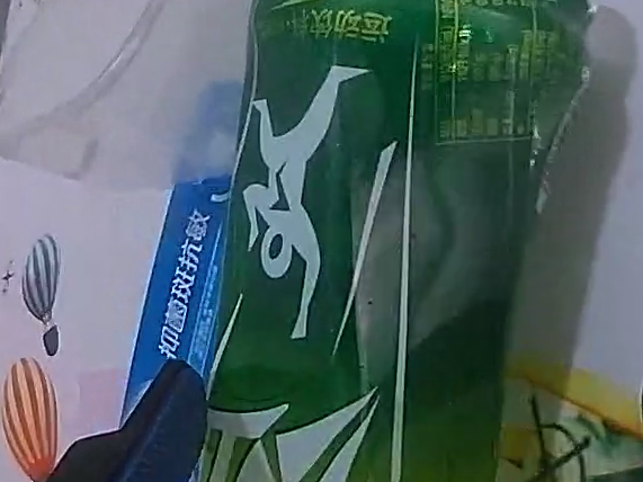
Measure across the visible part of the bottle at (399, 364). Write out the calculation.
Physical size ≈ 5.1 cm
Opposite edges: (219, 328), (502, 385)
Size in the image = √((502 - 219)² + (385 - 328)²) = 289 px
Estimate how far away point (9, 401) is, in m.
0.319
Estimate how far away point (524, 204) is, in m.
0.123
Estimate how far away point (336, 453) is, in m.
0.106
